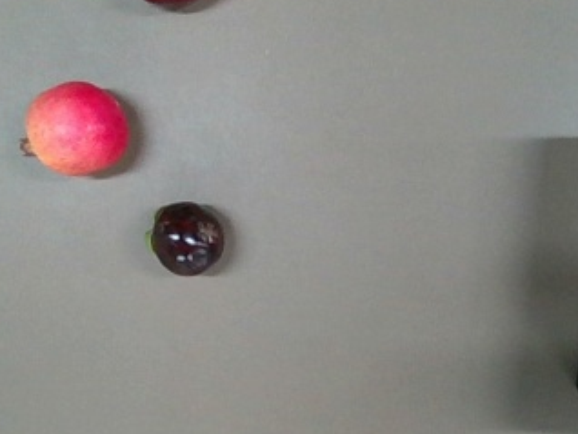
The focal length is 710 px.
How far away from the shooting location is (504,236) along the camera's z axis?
23.47 inches

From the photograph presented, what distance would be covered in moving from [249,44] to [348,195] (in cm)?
15.2

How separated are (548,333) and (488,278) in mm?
70

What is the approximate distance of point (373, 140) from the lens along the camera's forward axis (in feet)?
1.974

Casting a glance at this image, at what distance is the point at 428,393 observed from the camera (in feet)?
1.988

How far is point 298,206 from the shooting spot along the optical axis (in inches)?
23.98

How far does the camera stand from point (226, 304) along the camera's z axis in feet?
2.027

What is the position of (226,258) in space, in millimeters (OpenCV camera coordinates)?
(-55, 37, 616)

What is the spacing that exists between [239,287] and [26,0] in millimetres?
308

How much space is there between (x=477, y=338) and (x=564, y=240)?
0.111m

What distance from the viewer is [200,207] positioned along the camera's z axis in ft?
1.910

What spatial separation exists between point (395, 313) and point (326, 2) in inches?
10.57

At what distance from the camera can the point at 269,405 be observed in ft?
2.028

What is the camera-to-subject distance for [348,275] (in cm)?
60.8

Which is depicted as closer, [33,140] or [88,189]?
[33,140]

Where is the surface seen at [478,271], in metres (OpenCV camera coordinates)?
(0.162, 0.047, 0.599)

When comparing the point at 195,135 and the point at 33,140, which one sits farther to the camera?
the point at 195,135

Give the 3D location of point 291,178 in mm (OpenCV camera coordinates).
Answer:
(2, -32, 609)

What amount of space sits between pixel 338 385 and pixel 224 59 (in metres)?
0.299

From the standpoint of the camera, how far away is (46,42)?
0.621 metres

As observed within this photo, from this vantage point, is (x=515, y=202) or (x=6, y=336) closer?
(x=515, y=202)
